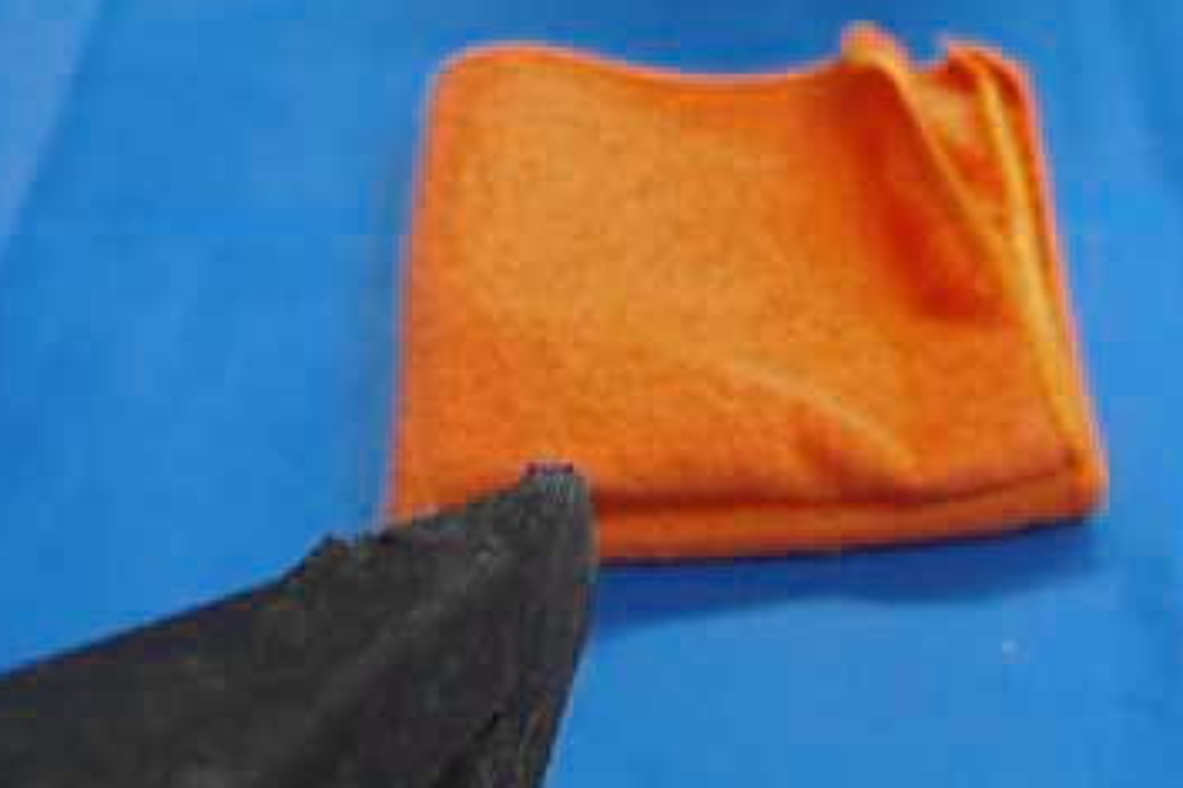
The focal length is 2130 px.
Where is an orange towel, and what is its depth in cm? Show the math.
Location: (762, 300)
Endpoints: (406, 312), (1059, 277)
Size in the image = √((1059 - 406)² + (312 - 277)²) = 654 px
Real size ≈ 14.2 cm
Depth = focal length × real size / size in the image = 2130 × 14.2 / 654 = 46.2 cm
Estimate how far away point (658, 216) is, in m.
0.487
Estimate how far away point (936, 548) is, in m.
0.430
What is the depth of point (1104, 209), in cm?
50.4
